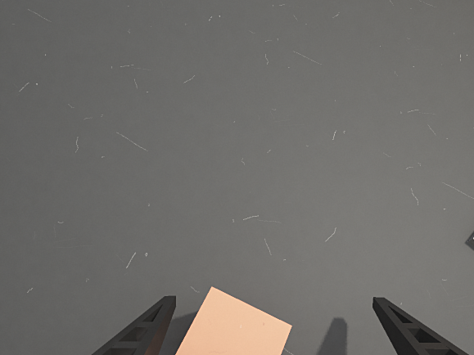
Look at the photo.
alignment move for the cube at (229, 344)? Left by 1.9 cm, down by 0.3 cm
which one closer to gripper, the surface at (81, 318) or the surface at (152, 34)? The surface at (81, 318)
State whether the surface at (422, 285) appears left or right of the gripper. Right
